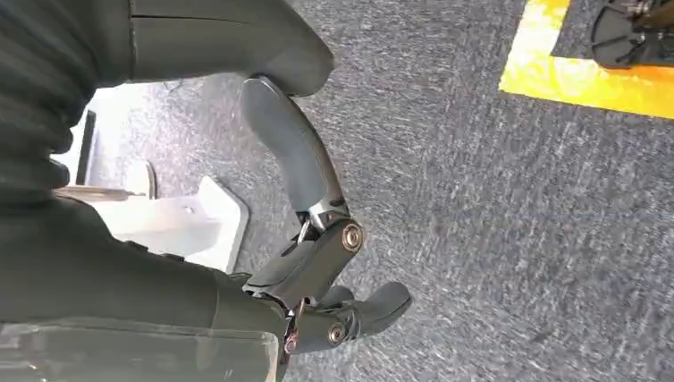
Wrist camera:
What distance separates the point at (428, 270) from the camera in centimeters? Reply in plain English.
64.7 centimeters, roughly.
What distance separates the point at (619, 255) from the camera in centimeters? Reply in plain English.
46.7 centimeters, roughly.
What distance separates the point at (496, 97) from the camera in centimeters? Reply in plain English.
58.4 centimeters, roughly.
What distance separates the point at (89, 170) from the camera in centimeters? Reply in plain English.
208.7 centimeters, roughly.
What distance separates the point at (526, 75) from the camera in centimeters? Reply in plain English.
55.7 centimeters, roughly.
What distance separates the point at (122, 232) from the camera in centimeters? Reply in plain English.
89.9 centimeters, roughly.
